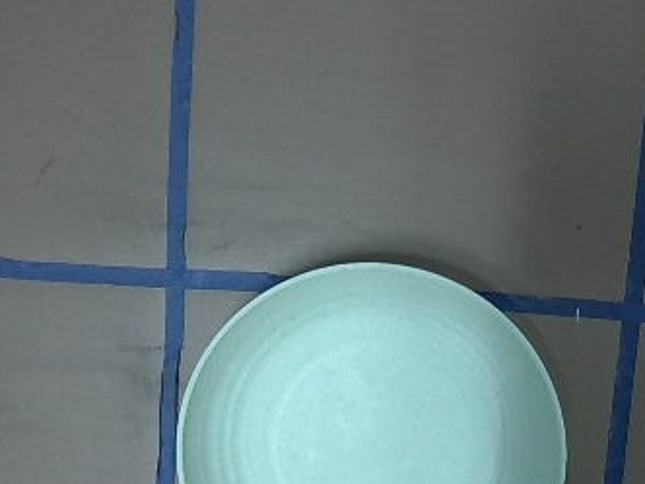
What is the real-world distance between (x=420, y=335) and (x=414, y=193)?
0.246ft

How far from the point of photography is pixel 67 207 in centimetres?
49.7

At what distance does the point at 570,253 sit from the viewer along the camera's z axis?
464 mm

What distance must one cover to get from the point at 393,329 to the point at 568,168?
12.5 centimetres

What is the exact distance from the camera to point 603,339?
1.522 ft

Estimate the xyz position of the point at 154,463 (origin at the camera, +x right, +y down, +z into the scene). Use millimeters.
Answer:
(-91, 121, 499)

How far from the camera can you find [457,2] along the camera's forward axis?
18.29 inches

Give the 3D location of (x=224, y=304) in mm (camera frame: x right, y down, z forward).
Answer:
(-52, 34, 489)

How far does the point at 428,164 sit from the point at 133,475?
0.767 ft

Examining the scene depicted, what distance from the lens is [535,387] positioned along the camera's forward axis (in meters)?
0.46

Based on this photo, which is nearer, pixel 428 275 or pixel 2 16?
pixel 428 275

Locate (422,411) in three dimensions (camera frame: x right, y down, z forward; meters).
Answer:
(0.053, 0.091, 0.475)

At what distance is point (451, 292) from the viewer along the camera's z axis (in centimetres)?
46.7

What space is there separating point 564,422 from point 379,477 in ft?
0.34

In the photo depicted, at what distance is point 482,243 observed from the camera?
469mm

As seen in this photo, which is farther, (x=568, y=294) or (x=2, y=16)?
(x=2, y=16)

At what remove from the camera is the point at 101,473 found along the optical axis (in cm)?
50.3

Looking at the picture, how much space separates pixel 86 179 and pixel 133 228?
3.5cm

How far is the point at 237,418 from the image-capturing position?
1.590ft
